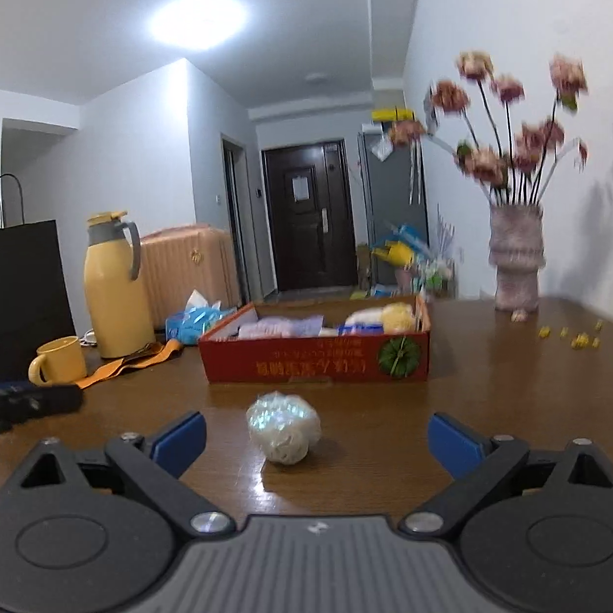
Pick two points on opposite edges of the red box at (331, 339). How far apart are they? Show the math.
Actual size ≈ 32.1 cm
Edges: (198, 344), (429, 337)
Size in pixels = sqrt((429 - 198)^2 + (344 - 337)^2) = 231 px
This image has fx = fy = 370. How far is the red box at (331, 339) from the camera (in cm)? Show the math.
Distance = focal length * actual size / size in pixels = 370 * 32.1 / 231 = 51.4 cm
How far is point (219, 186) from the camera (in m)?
3.45
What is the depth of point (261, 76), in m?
3.26
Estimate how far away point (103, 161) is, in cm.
280.9
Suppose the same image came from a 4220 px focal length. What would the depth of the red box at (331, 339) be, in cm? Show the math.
Distance = focal length * actual size / size in pixels = 4220 * 32.1 / 231 = 586.4 cm
